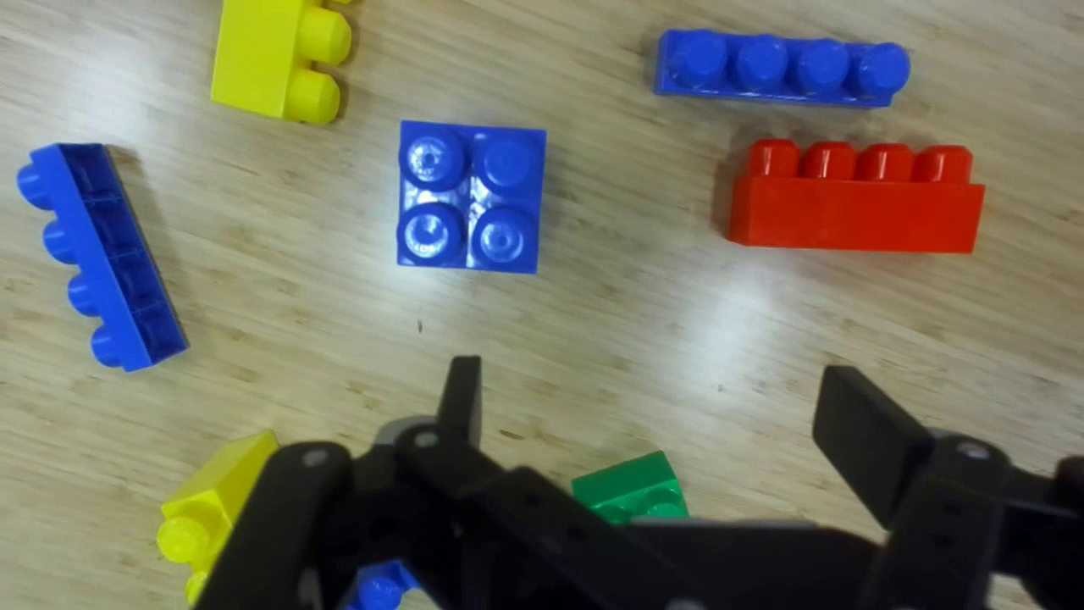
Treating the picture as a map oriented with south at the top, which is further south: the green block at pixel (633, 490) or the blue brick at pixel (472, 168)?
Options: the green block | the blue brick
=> the blue brick
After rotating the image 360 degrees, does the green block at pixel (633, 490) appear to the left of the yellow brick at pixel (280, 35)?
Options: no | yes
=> no
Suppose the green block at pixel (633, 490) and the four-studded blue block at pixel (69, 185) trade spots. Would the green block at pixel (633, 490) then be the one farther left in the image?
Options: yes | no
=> yes
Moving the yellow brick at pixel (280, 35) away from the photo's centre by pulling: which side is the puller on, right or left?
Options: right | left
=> left
